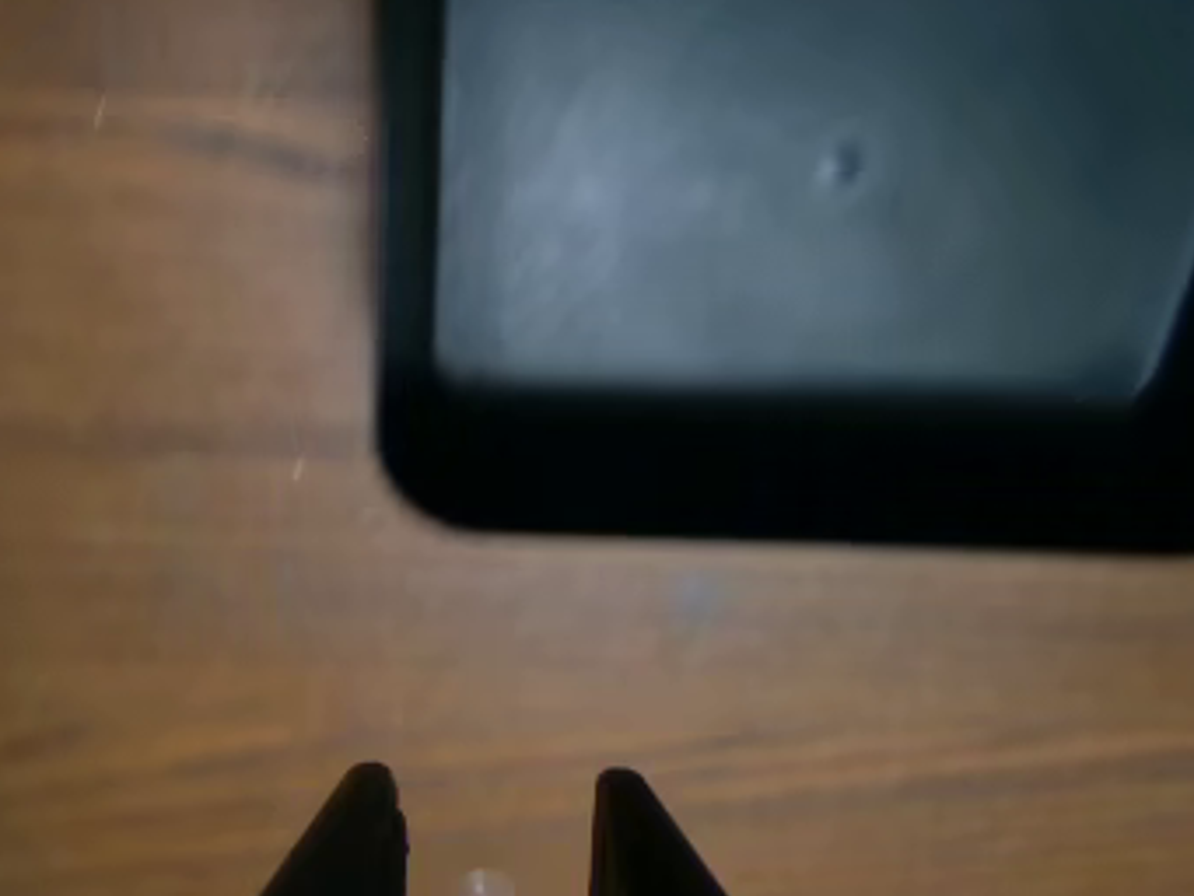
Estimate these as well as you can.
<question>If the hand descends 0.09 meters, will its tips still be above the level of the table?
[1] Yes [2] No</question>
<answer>[1]</answer>
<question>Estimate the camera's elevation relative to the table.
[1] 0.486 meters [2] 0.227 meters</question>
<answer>[2]</answer>
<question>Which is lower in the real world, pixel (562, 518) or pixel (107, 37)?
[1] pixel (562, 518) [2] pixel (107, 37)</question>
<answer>[2]</answer>
